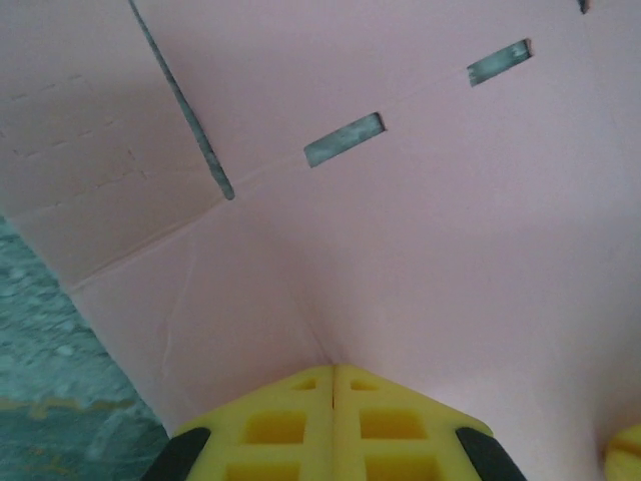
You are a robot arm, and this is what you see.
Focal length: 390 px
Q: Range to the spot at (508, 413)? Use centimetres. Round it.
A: 11 centimetres.
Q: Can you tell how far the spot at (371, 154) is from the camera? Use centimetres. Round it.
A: 9 centimetres.
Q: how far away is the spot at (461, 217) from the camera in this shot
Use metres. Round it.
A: 0.10 metres.
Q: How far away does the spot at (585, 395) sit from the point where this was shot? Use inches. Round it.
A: 5 inches.
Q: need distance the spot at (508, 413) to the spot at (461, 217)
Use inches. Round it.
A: 2 inches.
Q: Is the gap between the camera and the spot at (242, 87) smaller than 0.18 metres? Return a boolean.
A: True
